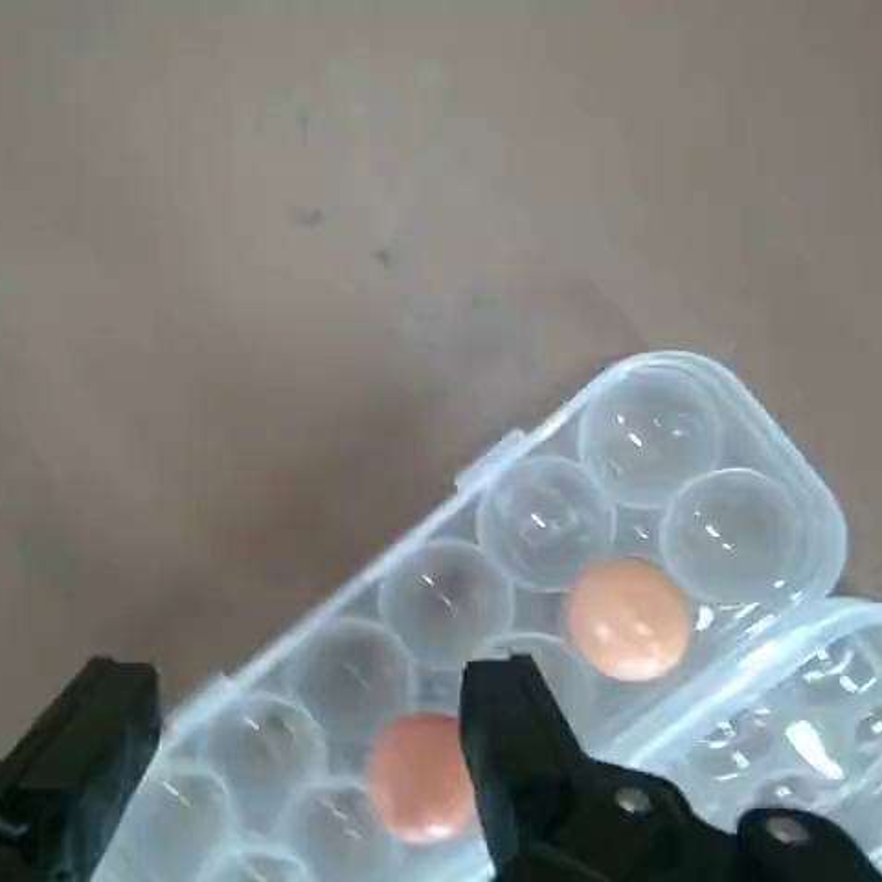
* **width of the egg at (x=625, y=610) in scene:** 1.6 inches
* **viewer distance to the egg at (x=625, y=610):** 9.5 inches
